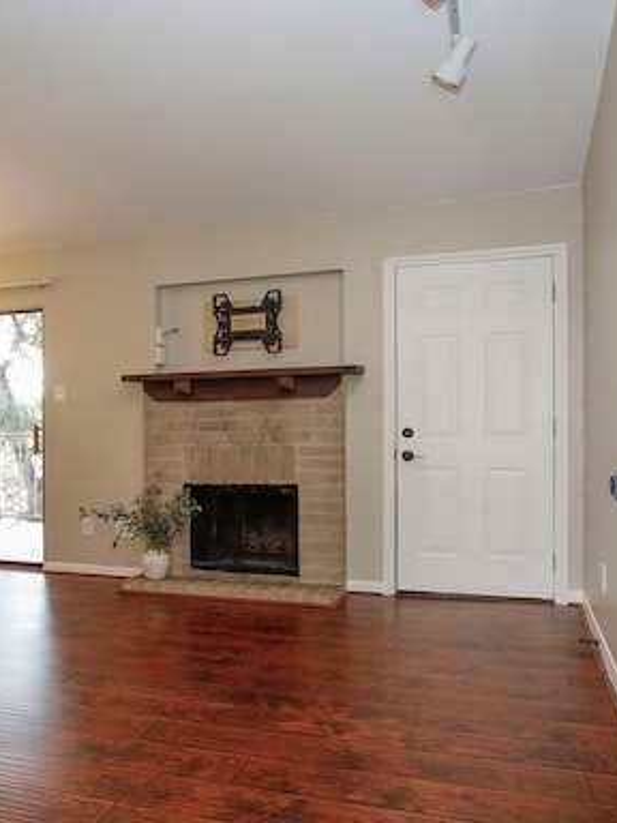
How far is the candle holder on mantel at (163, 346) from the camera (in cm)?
443.8
